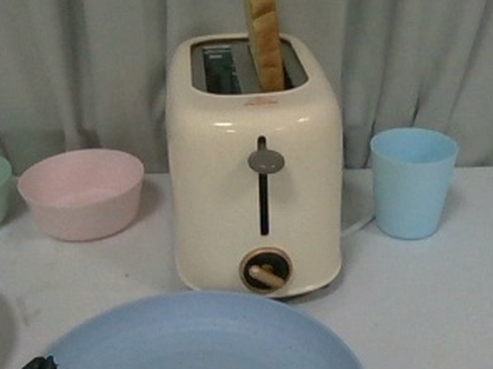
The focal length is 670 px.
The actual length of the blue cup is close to 105 mm.
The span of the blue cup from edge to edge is 66 mm.
